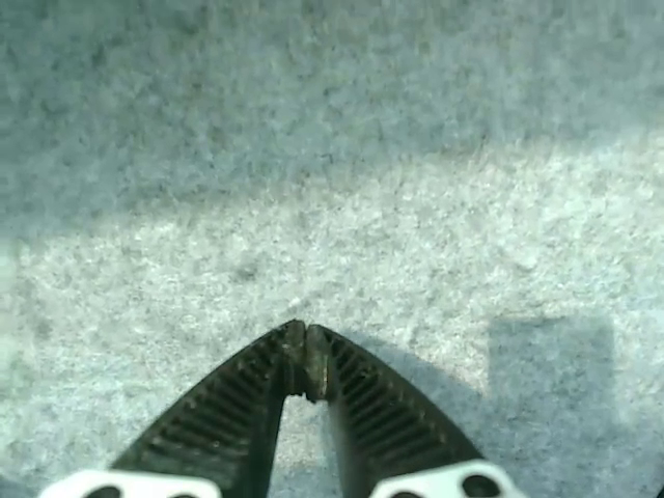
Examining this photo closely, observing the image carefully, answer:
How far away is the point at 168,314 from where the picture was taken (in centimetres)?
14.9

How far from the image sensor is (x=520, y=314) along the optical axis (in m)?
0.141

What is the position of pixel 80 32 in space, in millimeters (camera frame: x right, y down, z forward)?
(-78, -64, 138)

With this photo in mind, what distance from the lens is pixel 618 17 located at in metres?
0.128

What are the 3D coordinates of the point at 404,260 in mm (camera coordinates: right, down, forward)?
(18, 3, 141)

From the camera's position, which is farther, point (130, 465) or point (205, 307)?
point (205, 307)

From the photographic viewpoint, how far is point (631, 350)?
0.462 feet

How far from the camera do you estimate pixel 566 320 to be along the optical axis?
141 mm

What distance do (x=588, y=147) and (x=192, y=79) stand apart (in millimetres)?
116

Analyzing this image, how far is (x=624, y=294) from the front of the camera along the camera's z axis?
13.8 centimetres

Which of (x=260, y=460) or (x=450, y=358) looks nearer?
(x=260, y=460)

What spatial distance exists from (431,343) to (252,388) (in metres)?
0.065

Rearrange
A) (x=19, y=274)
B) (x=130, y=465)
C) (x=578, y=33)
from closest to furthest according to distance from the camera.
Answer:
(x=130, y=465), (x=578, y=33), (x=19, y=274)

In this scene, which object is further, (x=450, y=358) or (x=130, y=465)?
(x=450, y=358)

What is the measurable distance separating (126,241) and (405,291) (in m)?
0.088

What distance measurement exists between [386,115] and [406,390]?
7.8cm

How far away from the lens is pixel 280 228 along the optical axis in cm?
14.2

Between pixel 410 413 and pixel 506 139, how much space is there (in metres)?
0.083

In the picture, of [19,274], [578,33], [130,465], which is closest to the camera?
[130,465]

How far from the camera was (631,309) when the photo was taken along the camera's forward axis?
13.9 cm

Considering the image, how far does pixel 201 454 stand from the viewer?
0.081 meters

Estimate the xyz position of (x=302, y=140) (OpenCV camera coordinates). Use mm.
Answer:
(-12, -32, 138)
